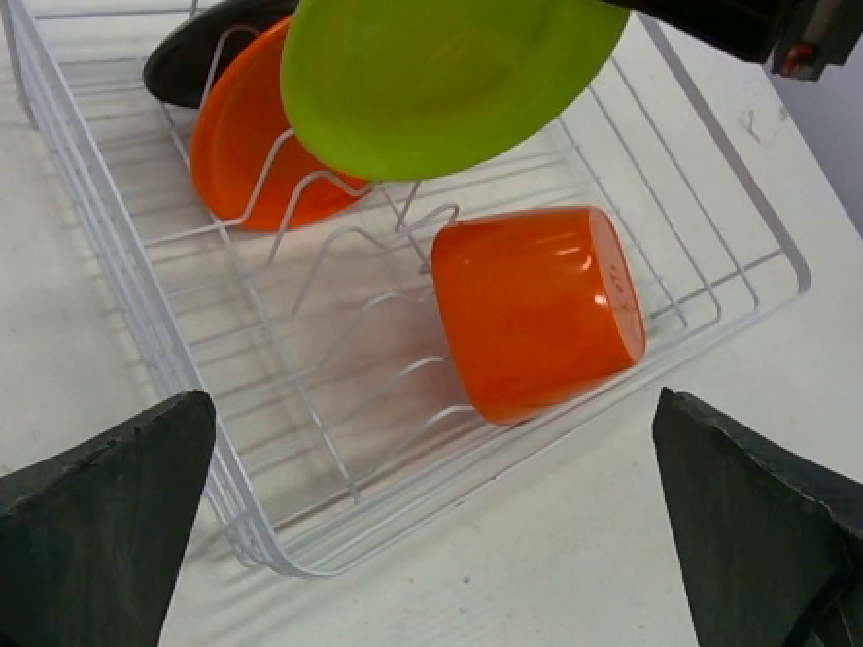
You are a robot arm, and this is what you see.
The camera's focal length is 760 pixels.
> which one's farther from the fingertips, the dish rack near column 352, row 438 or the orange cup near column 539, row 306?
the dish rack
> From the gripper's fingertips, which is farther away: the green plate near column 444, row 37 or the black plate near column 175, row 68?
the black plate
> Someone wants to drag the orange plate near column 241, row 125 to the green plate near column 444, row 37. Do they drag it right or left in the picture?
right
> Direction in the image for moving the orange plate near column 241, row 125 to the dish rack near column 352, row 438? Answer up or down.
down
